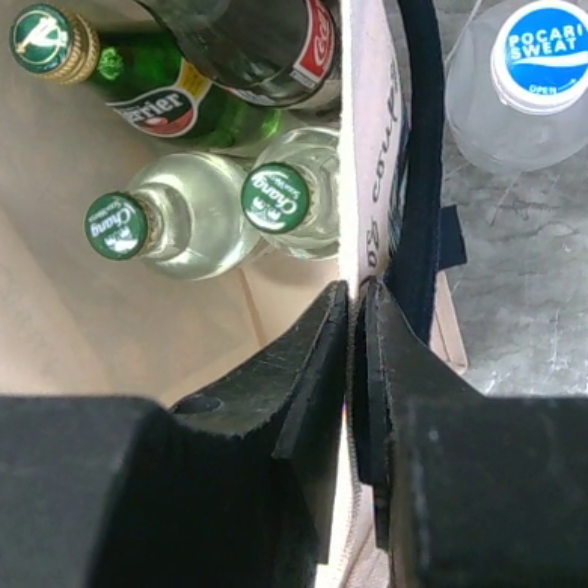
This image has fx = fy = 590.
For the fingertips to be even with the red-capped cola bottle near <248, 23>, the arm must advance 10.4 centimeters.
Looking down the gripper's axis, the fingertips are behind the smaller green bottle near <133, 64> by 12.8 centimeters.
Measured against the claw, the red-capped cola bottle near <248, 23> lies left.
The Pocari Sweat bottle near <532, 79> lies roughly 7.9 centimeters from the fingertips.
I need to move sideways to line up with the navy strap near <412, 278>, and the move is 1.5 centimeters to the right.
